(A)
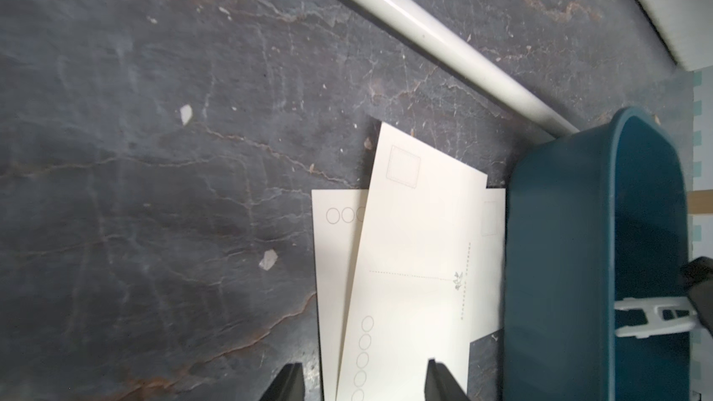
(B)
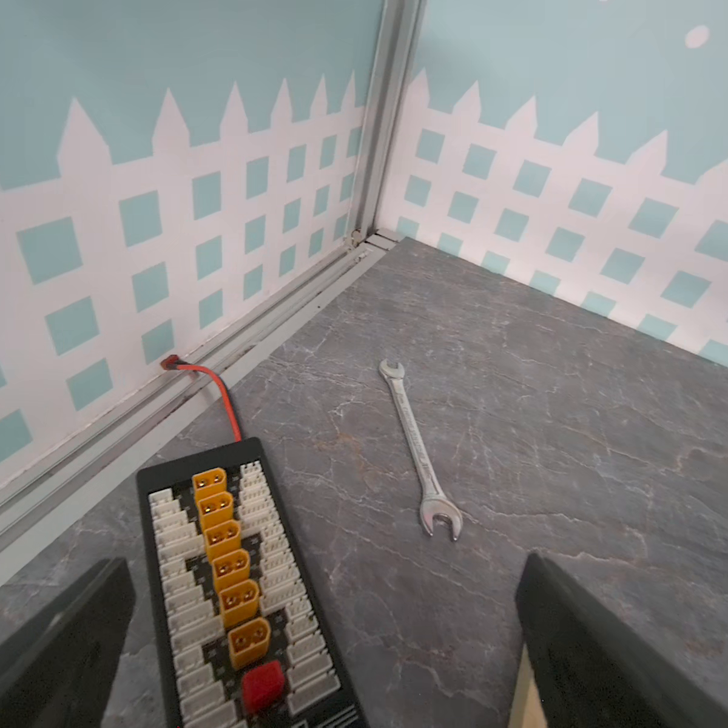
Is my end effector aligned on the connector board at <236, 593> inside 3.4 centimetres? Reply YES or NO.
NO
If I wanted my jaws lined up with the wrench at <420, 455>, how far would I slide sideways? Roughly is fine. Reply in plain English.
In the left-right direction, the wrench at <420, 455> is displaced from the claw by 6 centimetres right.
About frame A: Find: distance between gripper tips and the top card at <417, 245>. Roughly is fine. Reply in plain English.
The distance separating the top card at <417, 245> from the fingertips is 8 centimetres.
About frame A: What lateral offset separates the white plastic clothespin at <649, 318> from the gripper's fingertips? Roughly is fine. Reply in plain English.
Taken left-right from the claw, the white plastic clothespin at <649, 318> is located 20 centimetres right.
